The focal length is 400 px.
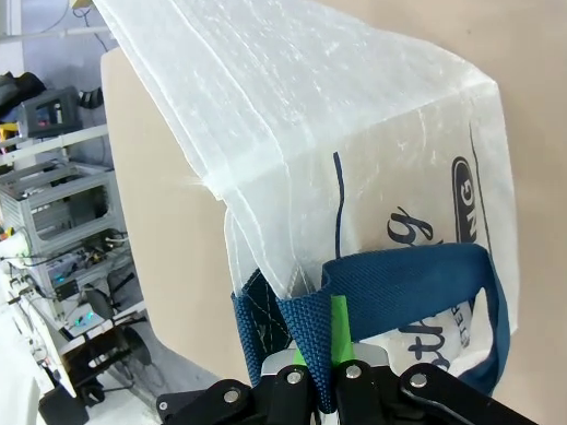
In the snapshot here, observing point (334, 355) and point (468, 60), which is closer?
point (334, 355)

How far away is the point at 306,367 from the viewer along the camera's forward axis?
103mm

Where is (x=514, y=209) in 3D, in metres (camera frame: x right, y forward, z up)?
(0.202, 0.311, 0.004)

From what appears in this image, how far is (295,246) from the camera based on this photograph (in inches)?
5.19

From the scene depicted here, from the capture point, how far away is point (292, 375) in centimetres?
10.0

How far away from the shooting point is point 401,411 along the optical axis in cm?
9.1

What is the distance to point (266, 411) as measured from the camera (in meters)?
0.092

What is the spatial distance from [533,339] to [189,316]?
0.588 metres

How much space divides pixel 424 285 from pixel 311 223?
58 mm

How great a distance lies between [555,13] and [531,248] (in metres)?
0.205

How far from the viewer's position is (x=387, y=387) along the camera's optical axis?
3.84 inches

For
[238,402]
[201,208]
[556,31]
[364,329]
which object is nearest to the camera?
[238,402]

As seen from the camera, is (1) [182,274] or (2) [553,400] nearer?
(2) [553,400]

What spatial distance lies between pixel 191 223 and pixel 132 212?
207 mm

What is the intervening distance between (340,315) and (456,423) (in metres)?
0.049

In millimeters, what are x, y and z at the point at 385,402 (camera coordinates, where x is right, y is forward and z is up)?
(26, 93, -49)

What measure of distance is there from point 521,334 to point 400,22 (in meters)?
0.320

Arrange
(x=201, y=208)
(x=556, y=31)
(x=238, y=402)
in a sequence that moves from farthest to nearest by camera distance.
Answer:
1. (x=201, y=208)
2. (x=556, y=31)
3. (x=238, y=402)

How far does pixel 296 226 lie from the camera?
0.436 ft

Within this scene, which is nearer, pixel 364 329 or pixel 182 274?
pixel 364 329

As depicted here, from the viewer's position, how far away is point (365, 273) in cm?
14.2

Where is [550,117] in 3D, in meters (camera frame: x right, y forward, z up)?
(0.220, 0.273, 0.080)

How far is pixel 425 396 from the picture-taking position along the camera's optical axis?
87mm
